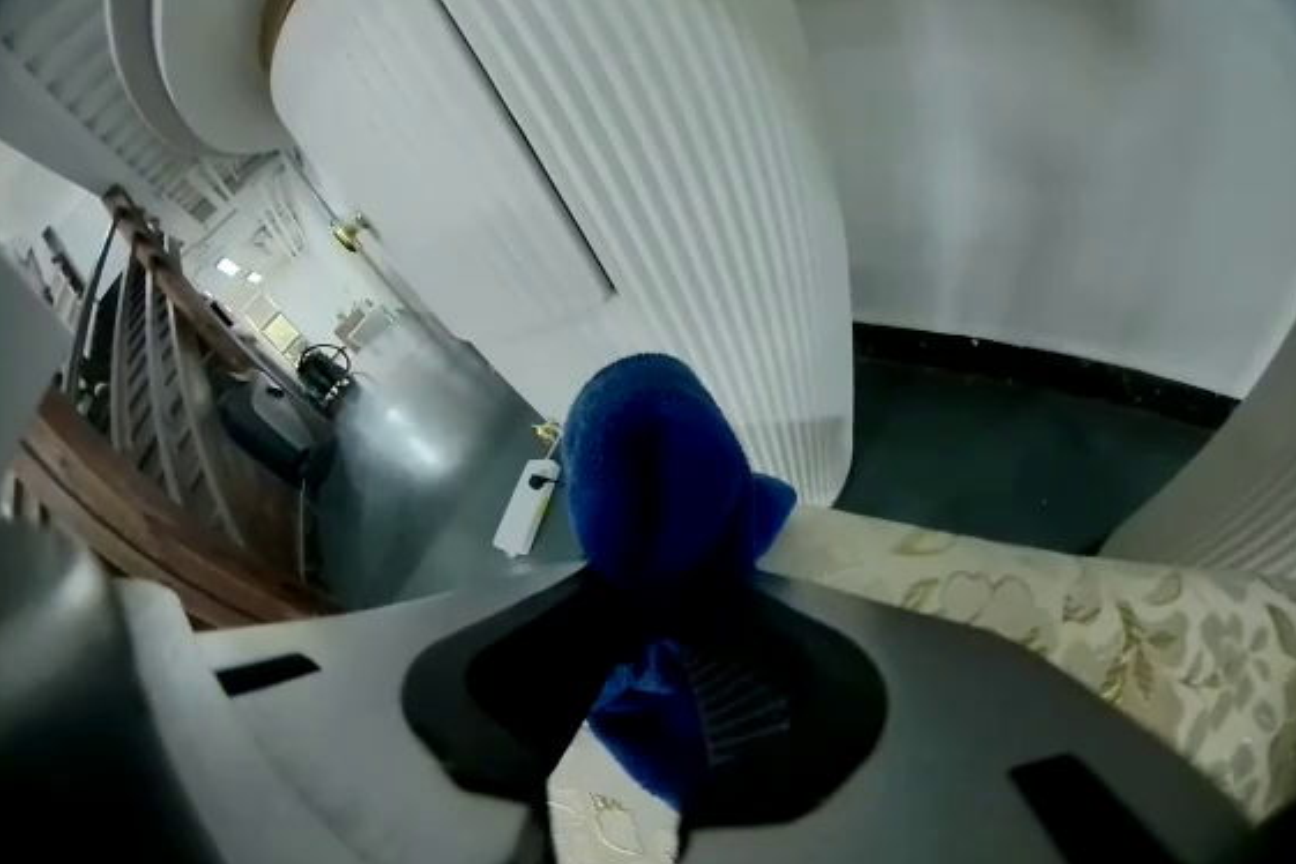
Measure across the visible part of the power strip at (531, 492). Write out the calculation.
Actual span ≈ 24.6 cm
Opposite edges: (507, 556), (546, 457)
Span in the image = √((546 − 507)² + (556 − 457)²) = 106 px
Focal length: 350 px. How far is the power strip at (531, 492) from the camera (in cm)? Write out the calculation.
Distance from the camera = focal length × actual span ÷ span in the image = 350 × 24.6 ÷ 106 = 81.2 cm
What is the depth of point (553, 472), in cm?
78.8
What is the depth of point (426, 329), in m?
1.995
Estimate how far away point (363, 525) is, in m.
1.021
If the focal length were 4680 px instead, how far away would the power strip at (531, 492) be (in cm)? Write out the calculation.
Distance from the camera = focal length × actual span ÷ span in the image = 4680 × 24.6 ÷ 106 = 1086.1 cm
